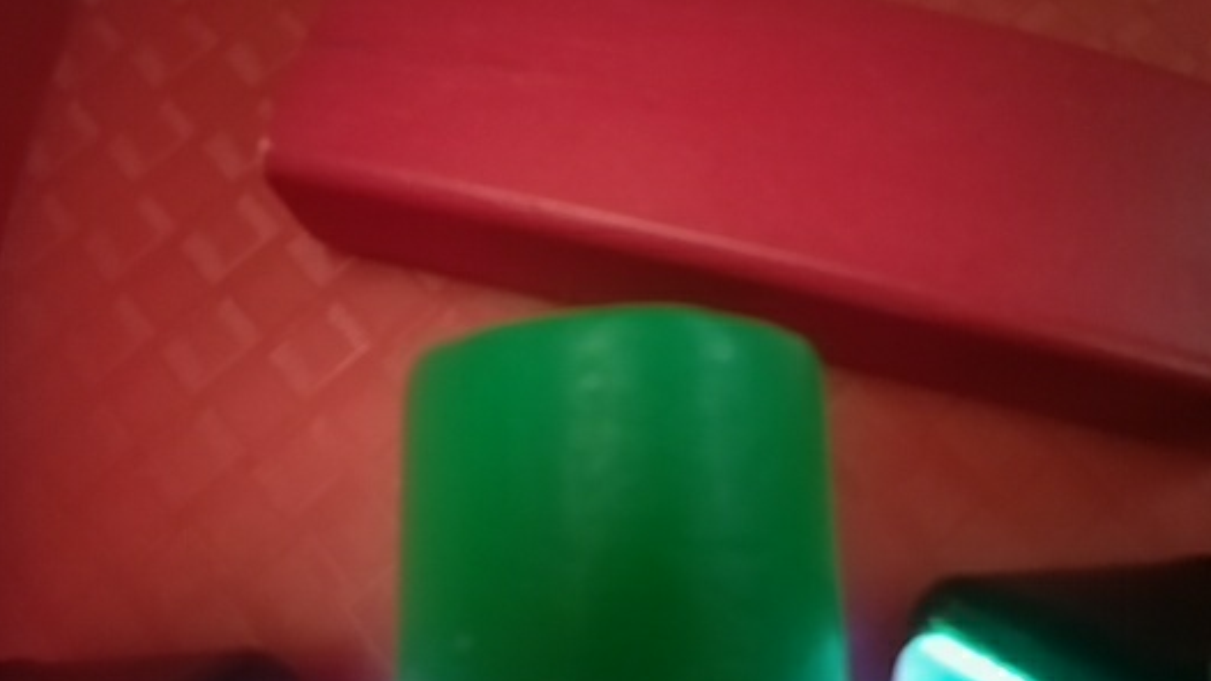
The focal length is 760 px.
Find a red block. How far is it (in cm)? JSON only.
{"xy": [834, 258], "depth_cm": 5.9}
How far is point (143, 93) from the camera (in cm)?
8.2
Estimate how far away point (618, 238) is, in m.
0.061
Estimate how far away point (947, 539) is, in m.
0.071
